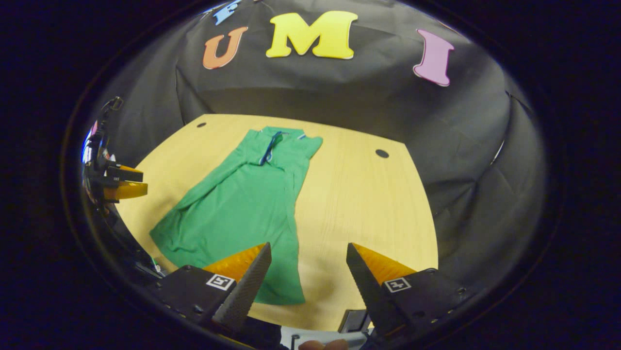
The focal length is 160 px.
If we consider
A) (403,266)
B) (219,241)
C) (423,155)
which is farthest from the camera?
(423,155)

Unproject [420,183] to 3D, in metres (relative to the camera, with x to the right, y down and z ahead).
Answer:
(0.369, 0.014, 0.429)

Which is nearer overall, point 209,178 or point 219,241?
point 219,241

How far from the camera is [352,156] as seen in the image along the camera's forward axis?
1.627ft

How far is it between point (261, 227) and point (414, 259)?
0.341m

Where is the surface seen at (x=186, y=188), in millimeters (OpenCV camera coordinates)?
(-337, 29, 313)

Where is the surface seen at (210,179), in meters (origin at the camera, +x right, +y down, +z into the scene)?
(-0.257, -0.001, 0.332)

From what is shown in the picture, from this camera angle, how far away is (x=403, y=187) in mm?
406

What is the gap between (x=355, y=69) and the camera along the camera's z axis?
1.313 ft

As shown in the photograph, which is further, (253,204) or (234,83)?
(234,83)

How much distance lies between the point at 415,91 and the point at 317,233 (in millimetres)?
627

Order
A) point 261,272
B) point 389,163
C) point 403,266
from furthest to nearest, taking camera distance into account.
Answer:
point 389,163, point 261,272, point 403,266

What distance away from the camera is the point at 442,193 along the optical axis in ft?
1.854

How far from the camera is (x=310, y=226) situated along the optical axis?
297 millimetres

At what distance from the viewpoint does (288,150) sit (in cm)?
46.9

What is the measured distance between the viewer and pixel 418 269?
0.223m

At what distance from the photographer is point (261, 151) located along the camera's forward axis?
0.441m

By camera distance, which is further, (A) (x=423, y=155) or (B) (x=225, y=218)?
(A) (x=423, y=155)

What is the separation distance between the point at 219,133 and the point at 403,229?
2.395ft

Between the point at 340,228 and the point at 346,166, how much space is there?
0.723ft

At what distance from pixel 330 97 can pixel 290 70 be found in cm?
20.6

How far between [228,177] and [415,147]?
29.06 inches

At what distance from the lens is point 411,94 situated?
15.94 inches
